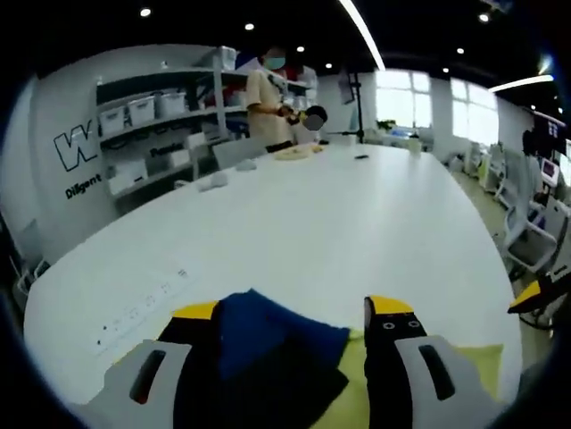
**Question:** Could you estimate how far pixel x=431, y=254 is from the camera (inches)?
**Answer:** 10.8 inches

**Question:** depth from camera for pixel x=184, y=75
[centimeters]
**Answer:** 150.6 centimeters

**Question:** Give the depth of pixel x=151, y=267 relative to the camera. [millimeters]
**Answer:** 306 millimeters

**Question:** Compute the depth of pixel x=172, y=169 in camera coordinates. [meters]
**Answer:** 1.665 meters

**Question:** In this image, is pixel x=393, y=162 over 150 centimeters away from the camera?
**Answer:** no

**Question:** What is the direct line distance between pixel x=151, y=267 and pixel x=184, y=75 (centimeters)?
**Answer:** 229.2 centimeters

